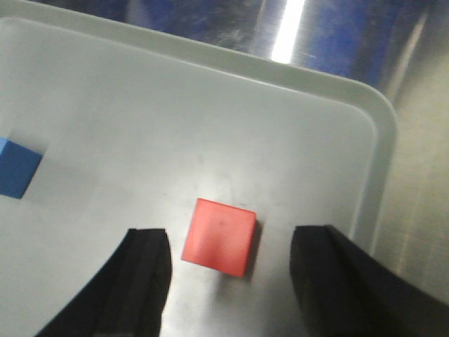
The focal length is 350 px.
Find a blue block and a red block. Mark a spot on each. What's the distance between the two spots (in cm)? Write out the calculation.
Blue block: at (17, 169), depth ~ 24.2 cm
Red block: at (219, 236), depth ~ 19.4 cm
Offset across the image ~ 14.5 cm
Depth offset = 24.2 - 19.4 = 4.8 cm
Total distance = sqrt(offset across the image**2 + depth offset**2) = sqrt(14.5**2 + 4.8**2) = 15.3 cm
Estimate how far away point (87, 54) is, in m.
0.305
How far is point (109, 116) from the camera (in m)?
0.274
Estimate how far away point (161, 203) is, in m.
0.240
